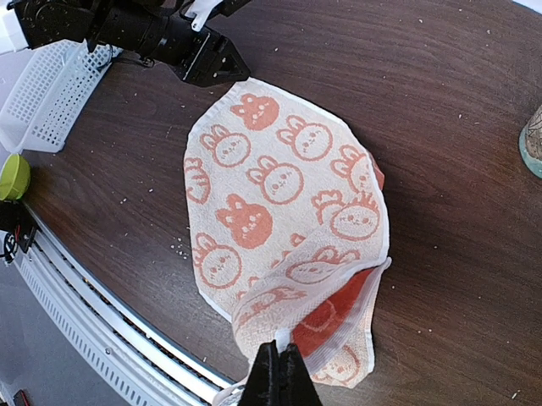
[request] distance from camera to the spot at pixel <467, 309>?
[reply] ~234 millimetres.
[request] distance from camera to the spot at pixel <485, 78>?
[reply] ~286 millimetres.
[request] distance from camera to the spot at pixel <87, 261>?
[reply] ~372 millimetres.
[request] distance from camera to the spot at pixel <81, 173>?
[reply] ~424 millimetres.
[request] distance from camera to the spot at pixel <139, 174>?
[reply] ~382 millimetres.
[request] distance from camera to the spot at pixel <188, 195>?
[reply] ~331 millimetres.
